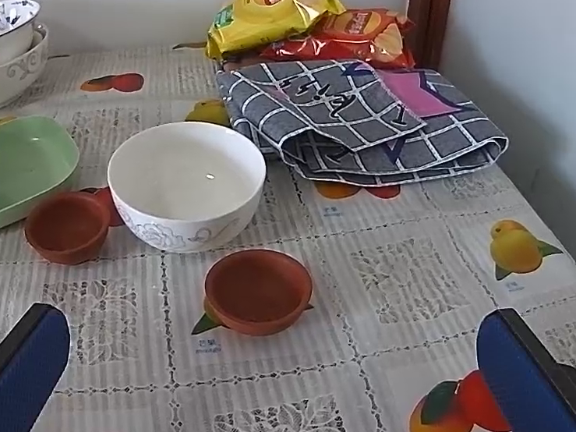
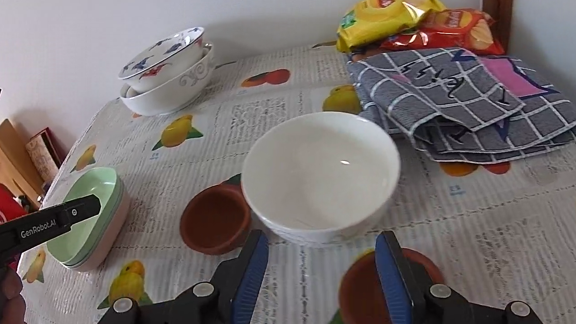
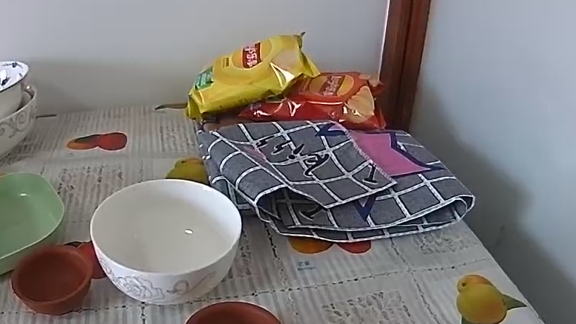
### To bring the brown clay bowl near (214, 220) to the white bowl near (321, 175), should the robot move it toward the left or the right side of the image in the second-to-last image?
Right

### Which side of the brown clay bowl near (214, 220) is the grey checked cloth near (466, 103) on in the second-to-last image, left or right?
Right

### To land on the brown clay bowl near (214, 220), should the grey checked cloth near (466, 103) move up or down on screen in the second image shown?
Down

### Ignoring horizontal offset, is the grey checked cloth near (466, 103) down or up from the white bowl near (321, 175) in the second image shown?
Up

